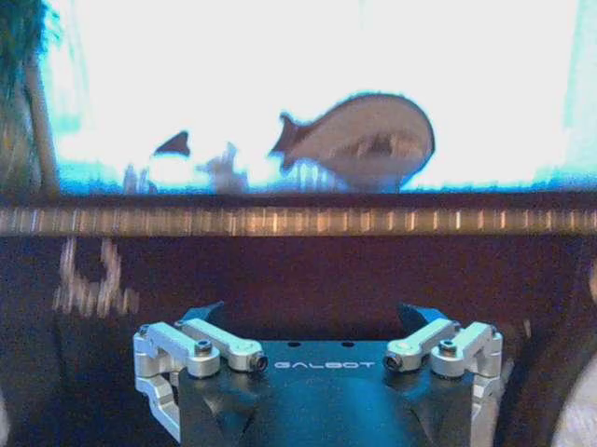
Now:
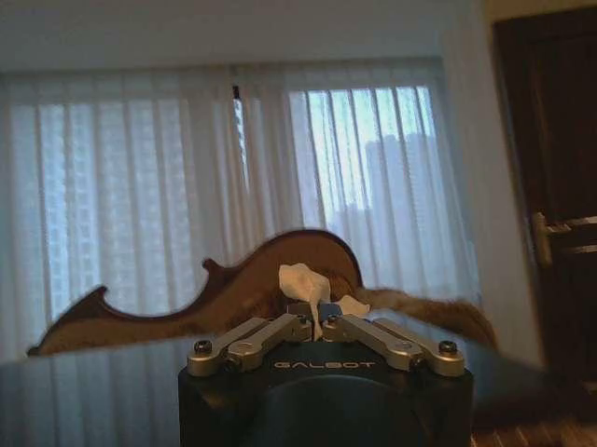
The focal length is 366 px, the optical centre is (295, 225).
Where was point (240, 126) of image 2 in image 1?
out of view
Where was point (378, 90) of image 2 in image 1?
out of view
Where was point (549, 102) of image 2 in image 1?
out of view
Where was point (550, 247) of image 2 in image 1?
out of view
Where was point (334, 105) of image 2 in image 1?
out of view
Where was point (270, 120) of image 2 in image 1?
out of view
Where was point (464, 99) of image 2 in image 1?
out of view
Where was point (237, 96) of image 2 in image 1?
out of view
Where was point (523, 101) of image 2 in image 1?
out of view
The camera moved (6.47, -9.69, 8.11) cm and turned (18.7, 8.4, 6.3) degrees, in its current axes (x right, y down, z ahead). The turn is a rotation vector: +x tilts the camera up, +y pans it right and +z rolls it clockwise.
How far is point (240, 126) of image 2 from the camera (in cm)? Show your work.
Match in image 1: out of view, so can't triangulate
Depth by eye ≈ 256.7 cm
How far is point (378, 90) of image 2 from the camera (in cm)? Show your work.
Match in image 1: out of view, so can't triangulate
Depth by eye ≈ 270.2 cm
